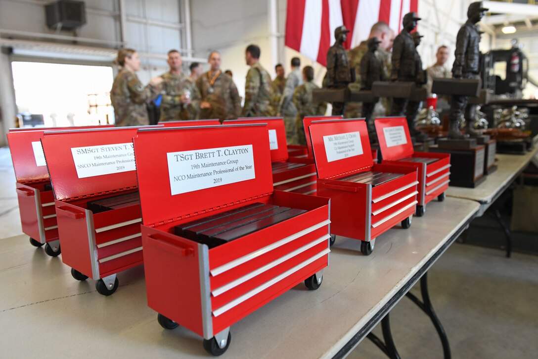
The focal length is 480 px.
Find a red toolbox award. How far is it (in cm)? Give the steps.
Pixel: (221, 228)
Opposite edges: (189, 128), (260, 323)
Size in pixels = sqrt((260 - 189)^2 + (323 - 128)^2) = 208 px
Physical size ≈ 28.2 cm
Distance from the camera = focal length * physical size / size in pixels = 480 * 28.2 / 208 = 65.1 cm
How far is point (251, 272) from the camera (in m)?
0.61
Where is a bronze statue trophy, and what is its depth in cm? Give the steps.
Pixel: (404, 77)
Opposite edges: (405, 14), (412, 136)
Size in pixels = sqrt((412 - 405)^2 + (136 - 14)^2) = 122 px
Physical size ≈ 37.9 cm
Distance from the camera = focal length * physical size / size in pixels = 480 * 37.9 / 122 = 149.1 cm
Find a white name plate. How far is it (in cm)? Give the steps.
Pixel: (209, 168)
Opposite edges: (168, 174), (253, 160)
Size in pixels = sqrt((253 - 168)^2 + (174 - 160)^2) = 86 px
Physical size ≈ 12.6 cm
Distance from the camera = focal length * physical size / size in pixels = 480 * 12.6 / 86 = 70.3 cm
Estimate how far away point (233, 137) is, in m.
0.74
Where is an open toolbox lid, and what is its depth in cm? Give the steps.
Pixel: (191, 166)
Opposite edges: (138, 180), (269, 155)
Size in pixels = sqrt((269 - 138)^2 + (180 - 155)^2) = 133 px
Physical size ≈ 19.3 cm
Distance from the camera = focal length * physical size / size in pixels = 480 * 19.3 / 133 = 69.7 cm
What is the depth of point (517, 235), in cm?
215.8
